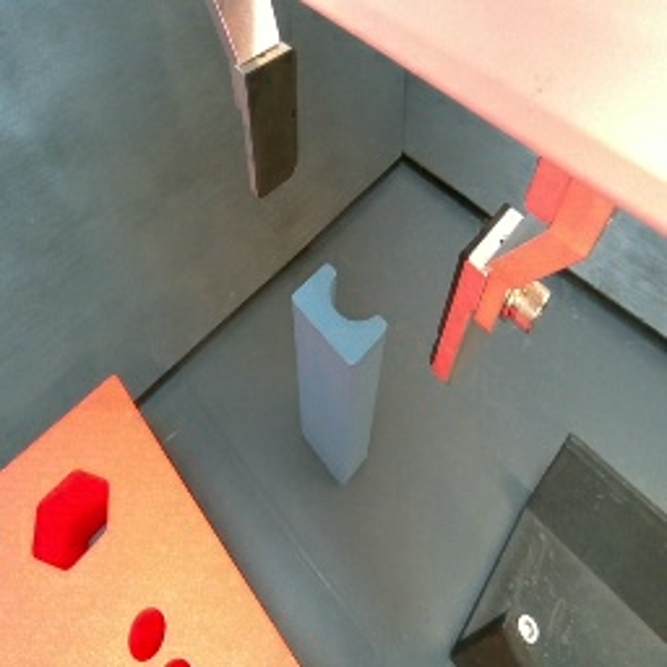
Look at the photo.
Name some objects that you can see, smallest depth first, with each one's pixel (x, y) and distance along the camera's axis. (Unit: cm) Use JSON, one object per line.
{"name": "orange board with holes", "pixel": [108, 558], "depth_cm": 17.9}
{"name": "black plastic part", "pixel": [579, 579], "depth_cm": 21.5}

